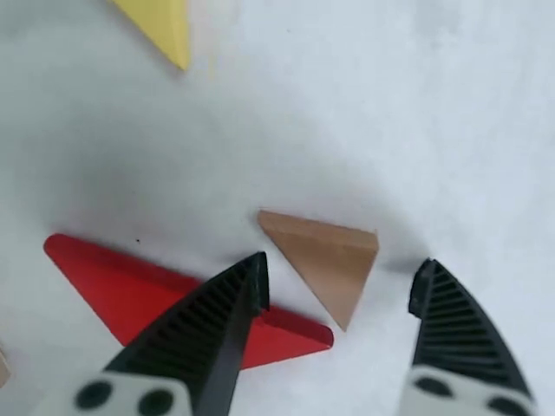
Where along the depth axis is pixel x=274, y=135, counting from the camera?
A) 21.2 cm
B) 4.8 cm
C) 2.3 cm
D) 10.1 cm
D

Where along the depth axis is the small brown triangle at x=325, y=254, counting from the camera?
A) 11.0 cm
B) 6.2 cm
A

Where along the depth axis is pixel x=27, y=206, counting from the camera?
A) 11.8 cm
B) 48.8 cm
C) 30.4 cm
D) 18.9 cm
A

Where along the depth axis is the red triangle at x=146, y=294, counting from the camera?
A) 3.4 cm
B) 22.7 cm
C) 6.4 cm
D) 12.0 cm
D

Where along the depth axis is pixel x=251, y=308, counting from the camera?
A) 11.2 cm
B) 21.1 cm
A

Where along the depth axis is pixel x=405, y=246, counting from the camera?
A) 17.8 cm
B) 11.5 cm
C) 42.4 cm
D) 27.4 cm
B

From this vantage point, how far off is pixel x=34, y=230?
A) 12.2 cm
B) 18.6 cm
A

Of pixel x=469, y=99 and pixel x=8, y=287, which is a longer way from the camera?
A) pixel x=469, y=99
B) pixel x=8, y=287
B

